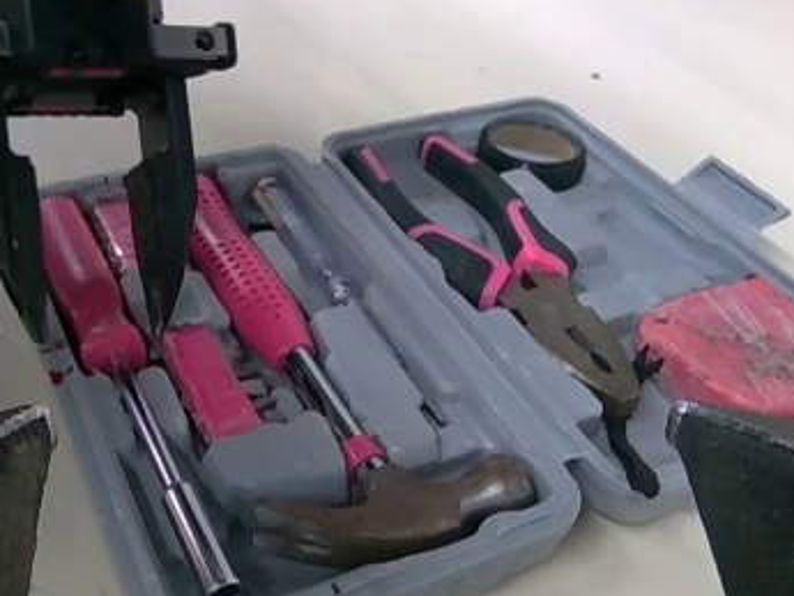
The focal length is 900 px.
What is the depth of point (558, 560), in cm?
25.1
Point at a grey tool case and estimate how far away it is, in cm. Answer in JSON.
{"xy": [447, 380], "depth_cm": 26.9}
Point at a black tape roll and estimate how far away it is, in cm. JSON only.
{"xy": [514, 143], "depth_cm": 36.6}
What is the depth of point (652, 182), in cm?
35.1
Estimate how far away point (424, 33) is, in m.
0.494
